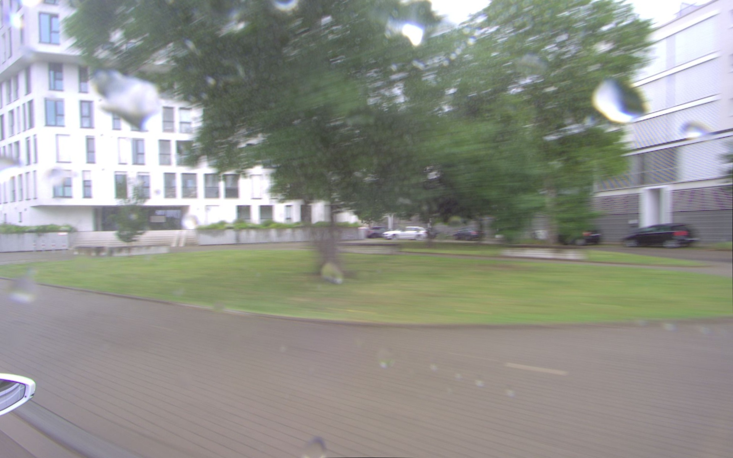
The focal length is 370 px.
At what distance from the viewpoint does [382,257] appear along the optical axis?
14.6m

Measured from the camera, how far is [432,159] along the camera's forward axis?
26.2 feet

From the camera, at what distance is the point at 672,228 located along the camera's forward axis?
22572 millimetres

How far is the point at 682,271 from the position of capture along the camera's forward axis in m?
11.0

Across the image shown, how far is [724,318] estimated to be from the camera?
17.3 ft

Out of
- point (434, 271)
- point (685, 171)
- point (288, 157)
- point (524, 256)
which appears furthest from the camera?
point (685, 171)

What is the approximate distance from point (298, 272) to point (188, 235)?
26651 millimetres

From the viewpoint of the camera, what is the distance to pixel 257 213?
37048 mm

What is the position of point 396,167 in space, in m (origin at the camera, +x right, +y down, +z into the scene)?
(0.69, -1.52, 8.63)

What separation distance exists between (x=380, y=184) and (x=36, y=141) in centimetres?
3729

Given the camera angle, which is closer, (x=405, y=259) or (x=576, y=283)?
(x=576, y=283)

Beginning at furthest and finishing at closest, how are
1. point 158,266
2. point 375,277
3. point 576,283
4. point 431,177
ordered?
point 431,177 → point 158,266 → point 375,277 → point 576,283

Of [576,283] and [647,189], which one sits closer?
[576,283]

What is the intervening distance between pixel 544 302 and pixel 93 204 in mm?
40171

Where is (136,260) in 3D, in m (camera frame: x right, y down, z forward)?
(-9.90, 1.02, 16.08)

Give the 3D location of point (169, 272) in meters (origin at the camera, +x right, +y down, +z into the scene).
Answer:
(-6.18, 1.10, 11.75)

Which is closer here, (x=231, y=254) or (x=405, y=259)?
(x=405, y=259)

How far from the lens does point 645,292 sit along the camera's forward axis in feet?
23.2

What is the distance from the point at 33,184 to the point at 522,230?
40.3 metres

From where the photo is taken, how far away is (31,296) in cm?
822

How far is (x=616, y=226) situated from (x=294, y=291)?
103 feet

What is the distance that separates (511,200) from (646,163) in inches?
957

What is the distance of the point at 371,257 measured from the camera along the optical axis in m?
14.8
